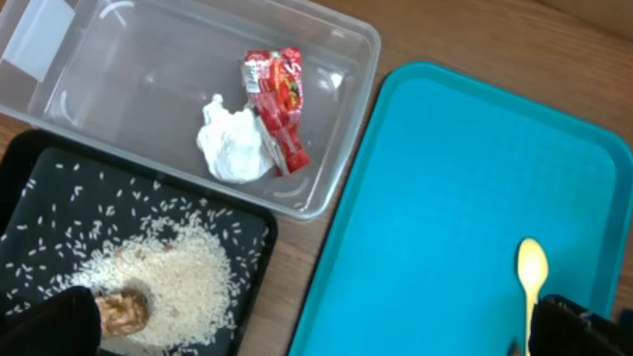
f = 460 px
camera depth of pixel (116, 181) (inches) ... 18.4
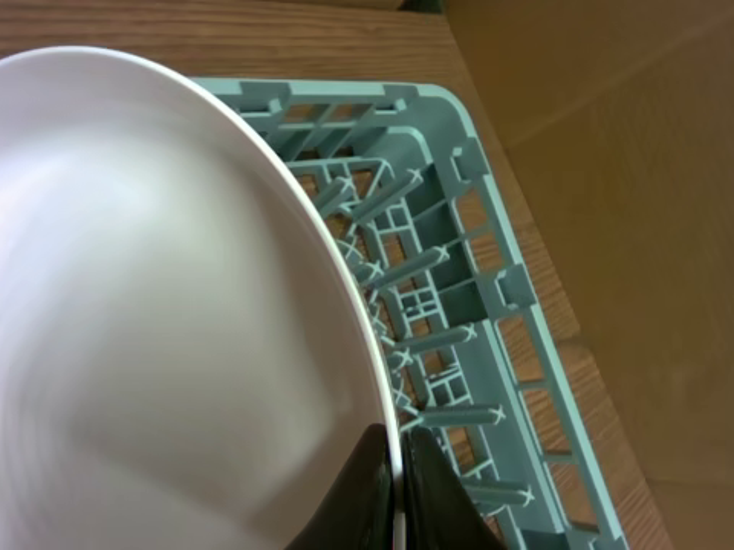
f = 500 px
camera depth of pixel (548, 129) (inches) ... 18.1
